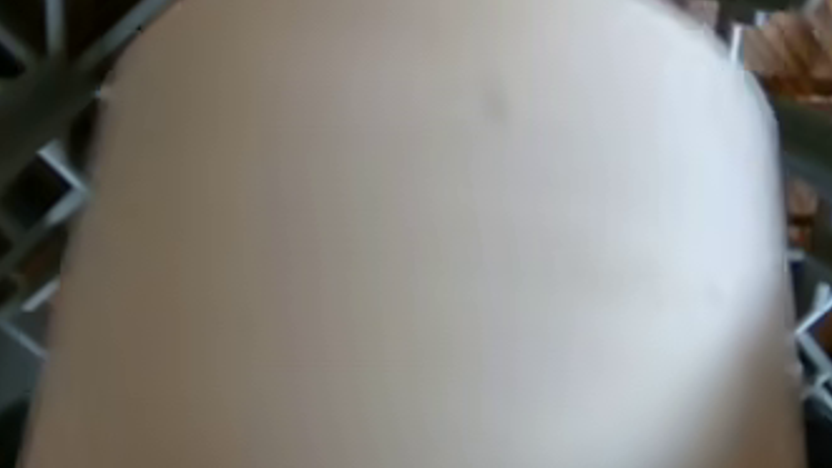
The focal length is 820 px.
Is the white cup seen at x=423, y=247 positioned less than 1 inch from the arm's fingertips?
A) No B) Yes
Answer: A
